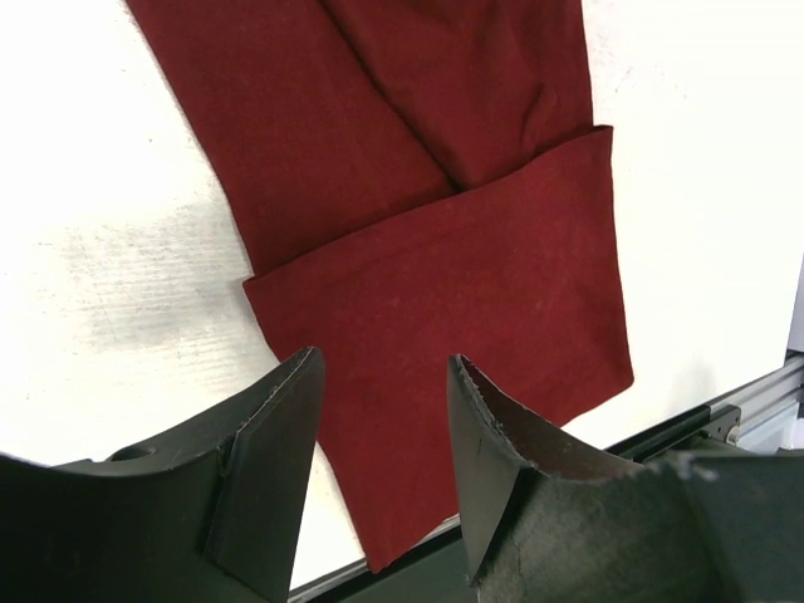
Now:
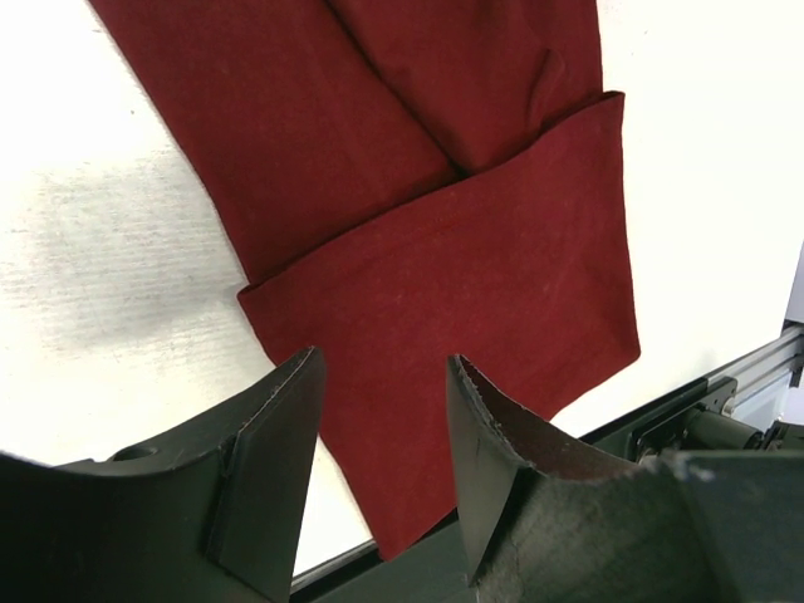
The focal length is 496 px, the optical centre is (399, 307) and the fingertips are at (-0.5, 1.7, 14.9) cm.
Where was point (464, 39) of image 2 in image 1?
[462, 69]
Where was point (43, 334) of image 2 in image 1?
[61, 339]
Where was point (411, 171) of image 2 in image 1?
[411, 184]
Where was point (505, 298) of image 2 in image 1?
[498, 311]
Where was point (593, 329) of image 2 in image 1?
[585, 352]
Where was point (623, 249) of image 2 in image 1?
[615, 275]
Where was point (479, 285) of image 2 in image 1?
[472, 296]
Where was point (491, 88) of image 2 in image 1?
[487, 114]
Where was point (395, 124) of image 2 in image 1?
[397, 141]
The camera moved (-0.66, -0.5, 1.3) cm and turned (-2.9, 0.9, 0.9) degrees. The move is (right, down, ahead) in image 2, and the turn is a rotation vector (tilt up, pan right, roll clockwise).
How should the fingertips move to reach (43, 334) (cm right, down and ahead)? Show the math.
Match in image 1: (61, 339)
Lens distortion: small
Corrected for the turn = (61, 339) rotated by (2.9, -0.9, -0.9) degrees = (51, 319)
Shift in y = 319 - 334 = -15 px
Pixels from centre = 319 - 307 = 12 px
Depth = (focal length × move down - pixels from centre × move ahead) / shift = (496 × (-0.5) - 12 × 1.3) / (-15) = (-248 - 15.6) / (-15) = -263.6 / (-15) = 17.6 cm
Right of the camera ≈ -12.8 cm
Down from the camera ≈ 1.0 cm
Offset = (right, down, depth) - fingertips = (-12.8, 1.0, 17.6) - (-0.5, 1.7, 14.9) = (-12.3, -0.7, 2.7) cm
Between the fingers? no
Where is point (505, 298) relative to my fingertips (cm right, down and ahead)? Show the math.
Match in image 1: (498, 311)
Lens distortion: small
Corrected for the turn = (498, 311) rotated by (2.9, -0.9, -0.9) degrees = (490, 284)
Shift in x = 490 - 505 = -15 px
Pixels from centre = 490 - 399 = 91 px
Depth = (focal length × move right - pixels from centre × move ahead) / shift = (496 × (-0.66) - 91 × 1.3) / (-15) = (-327.36 - 118.3) / (-15) = -445.66 / (-15) = 29.7 cm
Right of the camera = (x - centre x) × depth / focal length = (505 - 399) × 29.7 / 496 = 6.3 cm
Down from the camera = (y - centre y) × depth / focal length = (298 - 307) × 29.7 / 496 = -0.5 cm
Offset = (right, down, depth) - fingertips = (6.3, -0.5, 29.7) - (-0.5, 1.7, 14.9) = (6.8, -2.2, 14.8) cm
Between the fingers? no
